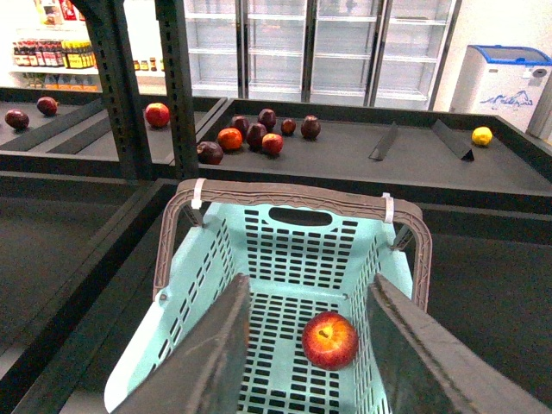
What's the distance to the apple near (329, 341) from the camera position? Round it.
49 cm.

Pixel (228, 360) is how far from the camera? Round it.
7 cm.

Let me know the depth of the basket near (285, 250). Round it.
59 cm.

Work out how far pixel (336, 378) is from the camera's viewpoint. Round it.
49 cm.

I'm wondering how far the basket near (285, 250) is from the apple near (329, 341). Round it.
17 cm.

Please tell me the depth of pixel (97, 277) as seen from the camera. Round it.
60 cm.

